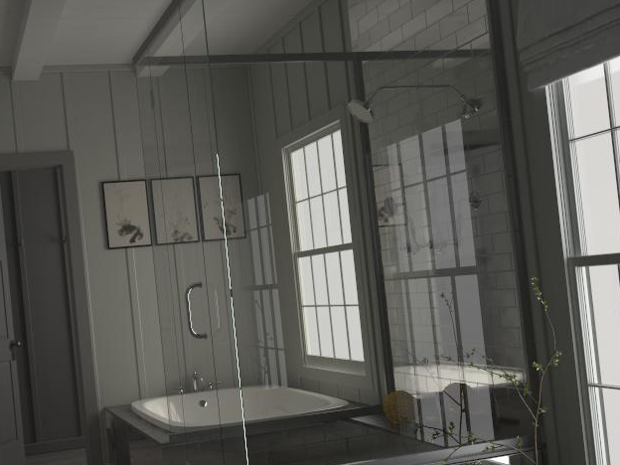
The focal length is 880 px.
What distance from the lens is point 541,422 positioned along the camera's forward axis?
3543 mm

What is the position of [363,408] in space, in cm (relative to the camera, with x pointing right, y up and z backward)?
(19, -65, -328)

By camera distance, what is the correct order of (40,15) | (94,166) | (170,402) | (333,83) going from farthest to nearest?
(94,166), (40,15), (170,402), (333,83)

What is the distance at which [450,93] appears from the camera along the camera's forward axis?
11.6 ft

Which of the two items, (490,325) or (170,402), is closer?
(490,325)

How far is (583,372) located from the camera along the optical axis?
331 cm

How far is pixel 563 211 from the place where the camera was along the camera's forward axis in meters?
3.35

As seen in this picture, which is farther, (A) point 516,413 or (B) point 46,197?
(B) point 46,197

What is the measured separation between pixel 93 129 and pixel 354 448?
3407 millimetres

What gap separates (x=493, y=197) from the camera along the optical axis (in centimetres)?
358

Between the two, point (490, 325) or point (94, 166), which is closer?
point (490, 325)

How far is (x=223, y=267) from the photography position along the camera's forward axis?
10.5 feet

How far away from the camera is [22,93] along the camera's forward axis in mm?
5689

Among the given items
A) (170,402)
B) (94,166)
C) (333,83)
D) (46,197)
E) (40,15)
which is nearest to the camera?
(333,83)

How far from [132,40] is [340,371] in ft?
9.98

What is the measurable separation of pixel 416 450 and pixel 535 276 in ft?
2.64

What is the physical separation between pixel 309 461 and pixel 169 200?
1336mm

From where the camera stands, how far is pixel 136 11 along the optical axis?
16.2 ft

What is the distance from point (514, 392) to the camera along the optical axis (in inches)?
139

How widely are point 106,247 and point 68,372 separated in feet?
5.27

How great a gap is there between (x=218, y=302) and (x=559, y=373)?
51.4 inches

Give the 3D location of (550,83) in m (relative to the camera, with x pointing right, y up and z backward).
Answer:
(0.86, 0.53, -3.32)

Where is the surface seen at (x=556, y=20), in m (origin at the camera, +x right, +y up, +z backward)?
(0.84, 0.73, -3.21)
